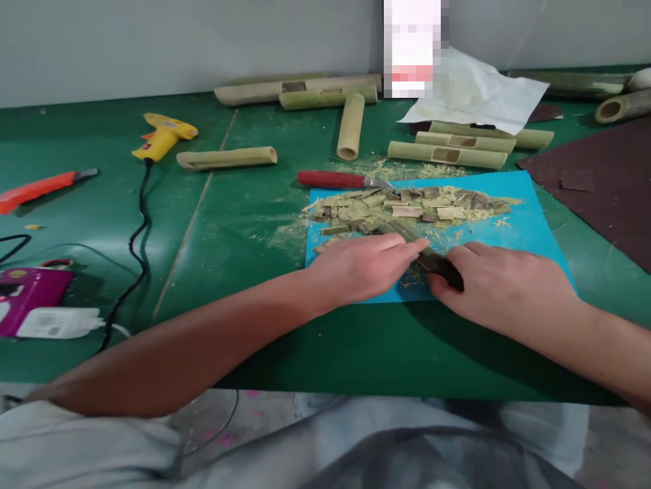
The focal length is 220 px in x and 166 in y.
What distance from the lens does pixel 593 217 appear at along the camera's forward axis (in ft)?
0.65

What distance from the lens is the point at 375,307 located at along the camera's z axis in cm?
23.4

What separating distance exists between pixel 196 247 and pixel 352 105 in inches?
14.02

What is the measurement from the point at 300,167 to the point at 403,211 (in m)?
0.19

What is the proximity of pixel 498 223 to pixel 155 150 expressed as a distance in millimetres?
541

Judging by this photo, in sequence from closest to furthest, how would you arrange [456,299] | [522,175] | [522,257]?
[522,257] → [456,299] → [522,175]

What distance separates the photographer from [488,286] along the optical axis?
0.14 m

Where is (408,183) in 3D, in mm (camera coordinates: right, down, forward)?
(113, -111, 284)

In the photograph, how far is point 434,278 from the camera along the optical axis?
0.666ft

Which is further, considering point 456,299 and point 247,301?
point 247,301

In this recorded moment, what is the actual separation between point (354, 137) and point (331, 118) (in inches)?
3.93

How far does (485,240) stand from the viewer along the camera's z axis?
0.23 metres

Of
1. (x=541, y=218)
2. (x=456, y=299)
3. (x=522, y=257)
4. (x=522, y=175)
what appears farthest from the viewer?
(x=522, y=175)

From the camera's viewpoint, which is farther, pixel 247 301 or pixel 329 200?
pixel 329 200

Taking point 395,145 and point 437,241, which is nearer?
point 437,241

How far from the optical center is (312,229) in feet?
0.99

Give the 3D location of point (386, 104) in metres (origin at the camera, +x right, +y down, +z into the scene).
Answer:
(0.105, -0.315, 0.361)

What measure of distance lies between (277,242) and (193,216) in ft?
0.48

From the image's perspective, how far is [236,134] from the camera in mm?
424

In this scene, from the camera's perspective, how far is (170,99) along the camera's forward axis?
49.3 centimetres

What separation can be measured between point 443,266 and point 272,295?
0.17 meters

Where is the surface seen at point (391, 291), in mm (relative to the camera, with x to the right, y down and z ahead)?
(74, 70, 236)

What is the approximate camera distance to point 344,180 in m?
0.30
